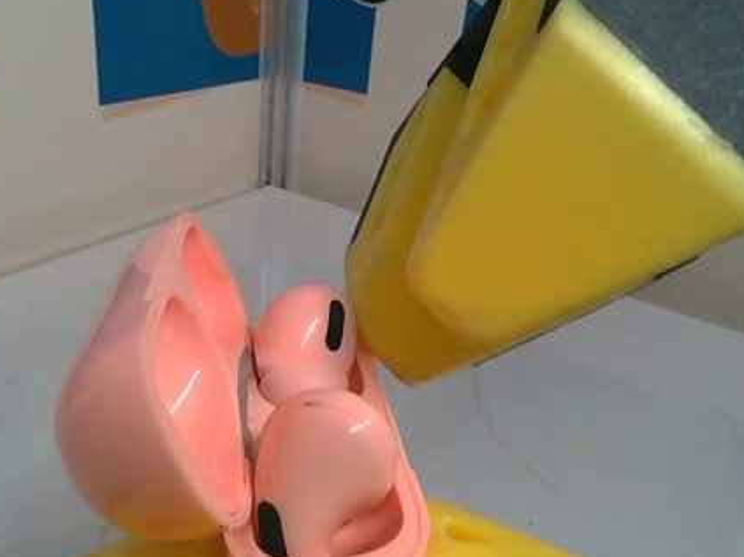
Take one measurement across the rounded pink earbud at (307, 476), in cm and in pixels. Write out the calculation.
Real size ≈ 1.5 cm
Endpoints: (254, 476), (394, 476)
Size in the image = 394 − 254 = 140 px
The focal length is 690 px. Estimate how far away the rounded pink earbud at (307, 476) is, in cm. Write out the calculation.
Depth = focal length × real size / size in the image = 690 × 1.5 / 140 = 7.4 cm
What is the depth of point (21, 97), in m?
0.626
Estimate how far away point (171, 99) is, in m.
0.775
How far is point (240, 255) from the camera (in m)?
0.701
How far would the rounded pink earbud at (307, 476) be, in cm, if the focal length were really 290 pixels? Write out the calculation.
Depth = focal length × real size / size in the image = 290 × 1.5 / 140 = 3.1 cm
